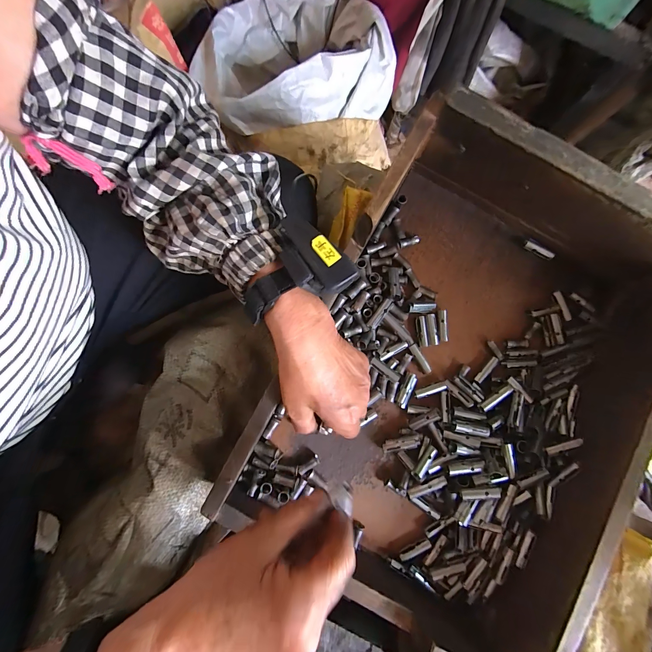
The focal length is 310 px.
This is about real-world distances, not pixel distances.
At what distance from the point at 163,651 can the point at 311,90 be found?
26.23 inches

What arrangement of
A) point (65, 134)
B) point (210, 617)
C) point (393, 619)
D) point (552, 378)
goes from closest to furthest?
point (210, 617)
point (65, 134)
point (393, 619)
point (552, 378)

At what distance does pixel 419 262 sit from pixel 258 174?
0.687 feet

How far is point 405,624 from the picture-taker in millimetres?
283

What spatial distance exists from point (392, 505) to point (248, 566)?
0.21 metres

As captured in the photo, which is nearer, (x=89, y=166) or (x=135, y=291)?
(x=89, y=166)

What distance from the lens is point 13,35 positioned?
0.16m

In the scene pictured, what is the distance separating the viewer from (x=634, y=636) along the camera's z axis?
36.4 cm

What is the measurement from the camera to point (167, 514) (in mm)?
313

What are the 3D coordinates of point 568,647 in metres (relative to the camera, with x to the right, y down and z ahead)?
(0.206, 0.273, 0.260)

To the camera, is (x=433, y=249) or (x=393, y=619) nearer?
(x=393, y=619)

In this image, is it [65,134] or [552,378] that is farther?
[552,378]

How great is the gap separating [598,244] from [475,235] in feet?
0.40

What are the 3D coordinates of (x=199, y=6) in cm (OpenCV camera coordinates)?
(-31.2, -78.6, 75.2)

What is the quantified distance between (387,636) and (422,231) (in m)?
0.44

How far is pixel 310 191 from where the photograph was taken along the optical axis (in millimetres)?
366

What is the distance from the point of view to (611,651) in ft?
1.19

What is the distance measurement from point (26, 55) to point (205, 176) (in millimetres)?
104

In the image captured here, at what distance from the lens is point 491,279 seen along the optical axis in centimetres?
38.0

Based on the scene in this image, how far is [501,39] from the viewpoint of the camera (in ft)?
2.21

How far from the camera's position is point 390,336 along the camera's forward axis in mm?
354

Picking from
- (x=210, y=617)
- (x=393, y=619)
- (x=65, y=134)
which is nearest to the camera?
(x=210, y=617)

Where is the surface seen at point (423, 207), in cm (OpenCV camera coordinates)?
(12.1, -14.8, 38.0)
